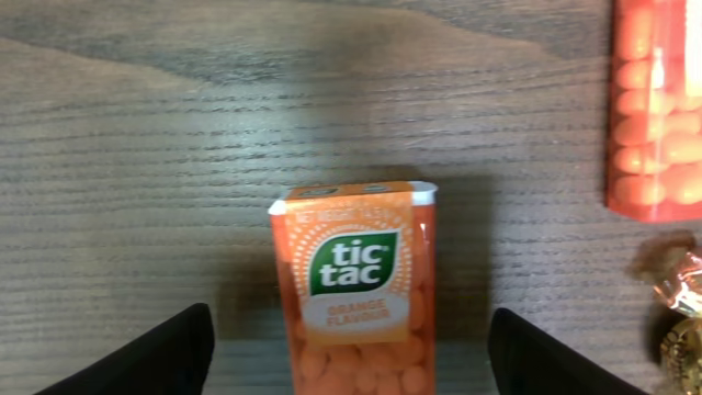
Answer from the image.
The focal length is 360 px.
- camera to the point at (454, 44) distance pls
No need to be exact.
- 9 centimetres
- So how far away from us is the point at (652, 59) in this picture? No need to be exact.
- 8 centimetres
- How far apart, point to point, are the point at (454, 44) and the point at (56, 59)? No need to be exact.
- 10 centimetres
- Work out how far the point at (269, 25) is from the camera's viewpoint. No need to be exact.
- 9 centimetres
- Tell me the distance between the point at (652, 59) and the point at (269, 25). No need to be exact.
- 9 centimetres
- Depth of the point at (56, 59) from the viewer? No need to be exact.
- 9 centimetres
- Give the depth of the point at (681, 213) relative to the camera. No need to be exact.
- 8 centimetres
